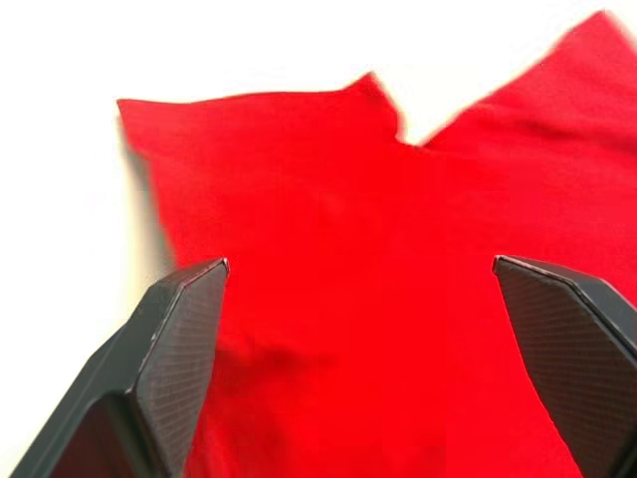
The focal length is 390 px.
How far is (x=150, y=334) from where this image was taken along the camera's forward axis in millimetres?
61

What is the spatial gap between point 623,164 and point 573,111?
4.2cm

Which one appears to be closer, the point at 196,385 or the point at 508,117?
the point at 196,385

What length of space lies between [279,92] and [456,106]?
0.332ft

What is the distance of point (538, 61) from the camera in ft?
0.83

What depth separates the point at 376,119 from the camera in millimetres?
200

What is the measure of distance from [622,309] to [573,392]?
17 mm

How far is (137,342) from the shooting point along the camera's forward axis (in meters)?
0.06

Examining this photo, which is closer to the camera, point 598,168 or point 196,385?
point 196,385

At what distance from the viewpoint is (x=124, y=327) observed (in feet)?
0.21

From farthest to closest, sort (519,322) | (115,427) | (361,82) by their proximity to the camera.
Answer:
1. (361,82)
2. (519,322)
3. (115,427)

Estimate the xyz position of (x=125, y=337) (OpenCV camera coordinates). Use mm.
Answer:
(-31, 16, 62)

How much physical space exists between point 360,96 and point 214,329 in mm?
154

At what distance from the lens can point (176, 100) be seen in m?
0.18

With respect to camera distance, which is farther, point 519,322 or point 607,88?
point 607,88

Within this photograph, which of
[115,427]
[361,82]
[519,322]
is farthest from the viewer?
[361,82]

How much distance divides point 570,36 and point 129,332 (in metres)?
0.33

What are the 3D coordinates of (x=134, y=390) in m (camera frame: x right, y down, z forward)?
(-0.026, 0.021, 0.054)

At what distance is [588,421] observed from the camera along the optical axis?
64 millimetres

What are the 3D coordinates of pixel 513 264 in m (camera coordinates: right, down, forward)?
(0.046, 0.006, 0.093)

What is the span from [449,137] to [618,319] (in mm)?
162

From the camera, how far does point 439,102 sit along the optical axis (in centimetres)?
21.9

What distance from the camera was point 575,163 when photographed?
0.716 feet
